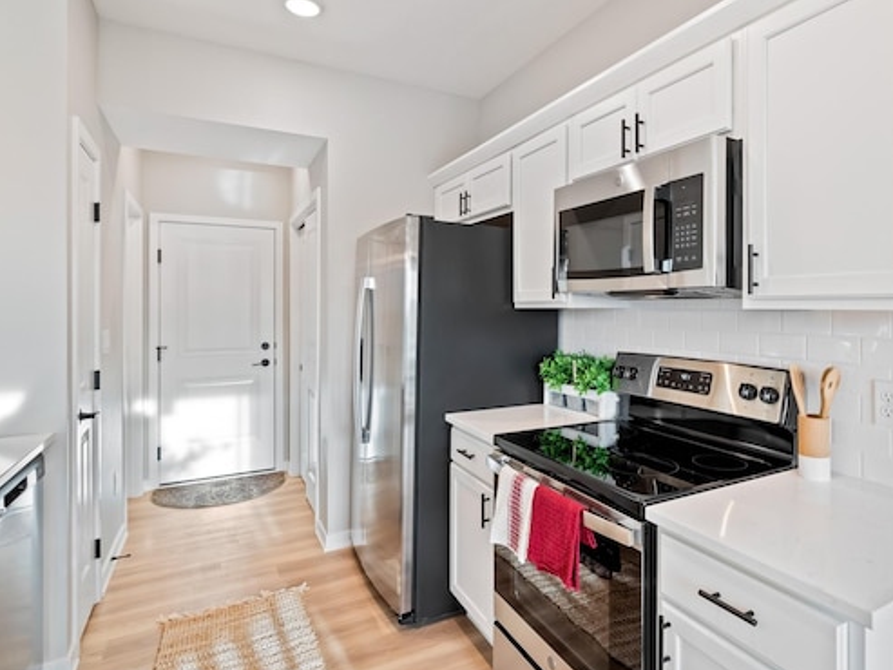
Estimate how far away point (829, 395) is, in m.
1.554
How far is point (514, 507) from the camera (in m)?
1.839
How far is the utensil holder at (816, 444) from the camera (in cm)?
154.6
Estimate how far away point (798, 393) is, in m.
1.643
